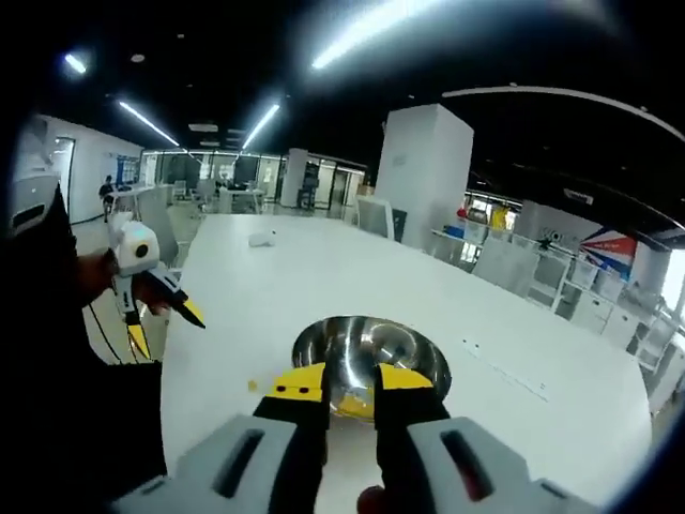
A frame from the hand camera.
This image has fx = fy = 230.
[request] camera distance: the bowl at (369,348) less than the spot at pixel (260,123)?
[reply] Yes
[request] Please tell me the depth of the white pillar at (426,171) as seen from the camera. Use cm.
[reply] 280.3 cm
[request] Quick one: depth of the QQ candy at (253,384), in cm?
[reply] 26.6 cm
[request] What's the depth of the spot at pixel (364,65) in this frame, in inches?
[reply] 84.1 in
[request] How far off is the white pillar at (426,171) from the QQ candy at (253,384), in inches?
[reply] 121.8 in
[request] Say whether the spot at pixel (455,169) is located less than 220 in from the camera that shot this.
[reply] Yes
